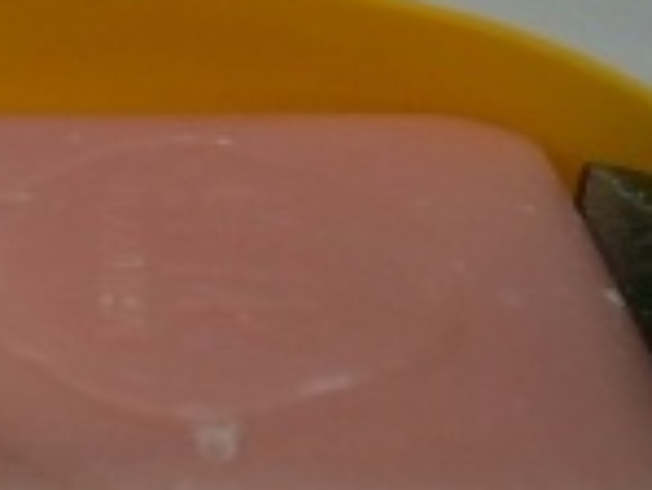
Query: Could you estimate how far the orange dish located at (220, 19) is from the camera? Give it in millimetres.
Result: 94
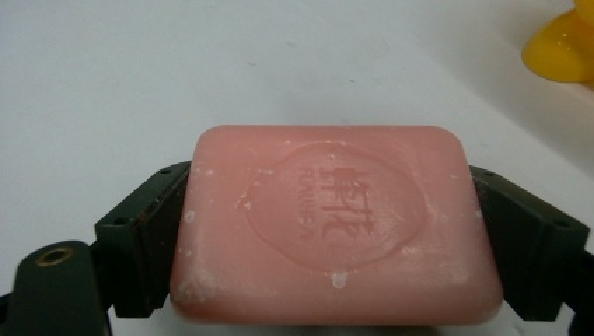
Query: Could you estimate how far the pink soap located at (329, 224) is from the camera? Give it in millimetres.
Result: 71
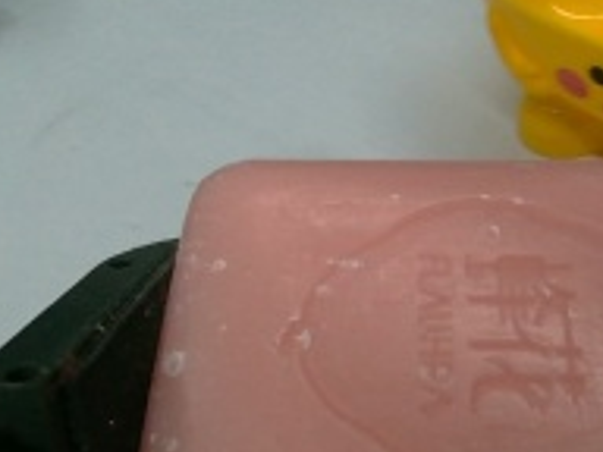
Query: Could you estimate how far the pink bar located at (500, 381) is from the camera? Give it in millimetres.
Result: 68
